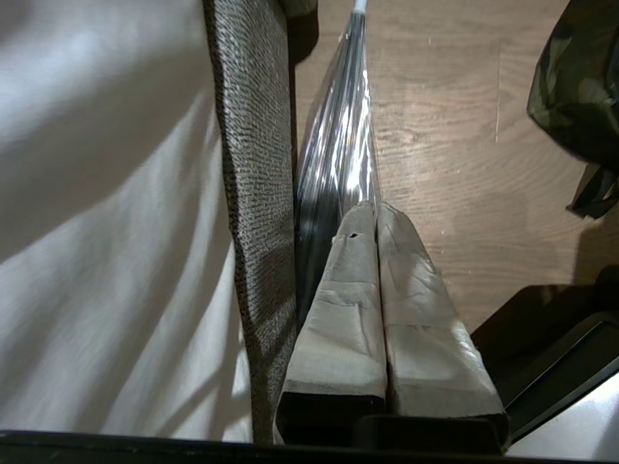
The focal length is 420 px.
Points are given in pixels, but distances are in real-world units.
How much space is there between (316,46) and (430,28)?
152mm

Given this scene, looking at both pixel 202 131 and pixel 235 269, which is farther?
pixel 235 269

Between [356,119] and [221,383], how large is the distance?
417 millimetres

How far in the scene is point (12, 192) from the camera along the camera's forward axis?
0.346 feet

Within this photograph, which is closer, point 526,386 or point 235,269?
point 235,269

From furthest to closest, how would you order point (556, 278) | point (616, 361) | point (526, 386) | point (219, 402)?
point (556, 278) > point (526, 386) > point (616, 361) > point (219, 402)

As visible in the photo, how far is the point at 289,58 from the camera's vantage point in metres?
0.572

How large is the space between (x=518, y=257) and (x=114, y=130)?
56.7cm

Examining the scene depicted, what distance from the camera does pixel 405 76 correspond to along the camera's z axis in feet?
1.831

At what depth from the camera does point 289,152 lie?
0.460 meters

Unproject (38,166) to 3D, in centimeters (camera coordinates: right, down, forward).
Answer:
(-7.1, -1.7, 11.3)

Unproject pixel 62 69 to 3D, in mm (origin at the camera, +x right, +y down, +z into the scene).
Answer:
(-70, -46, 121)

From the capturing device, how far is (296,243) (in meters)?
0.548

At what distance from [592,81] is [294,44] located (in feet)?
1.188

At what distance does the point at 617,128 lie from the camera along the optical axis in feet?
1.366

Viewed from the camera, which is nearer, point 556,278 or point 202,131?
point 202,131

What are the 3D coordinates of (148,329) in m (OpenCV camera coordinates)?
(-0.061, 0.037, 0.161)

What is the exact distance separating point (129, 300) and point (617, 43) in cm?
47.6

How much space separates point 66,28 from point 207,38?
14.9cm

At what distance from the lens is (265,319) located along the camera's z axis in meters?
0.325

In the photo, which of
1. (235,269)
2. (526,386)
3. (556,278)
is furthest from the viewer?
(556,278)

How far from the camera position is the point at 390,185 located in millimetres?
582

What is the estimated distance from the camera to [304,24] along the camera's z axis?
0.564 metres
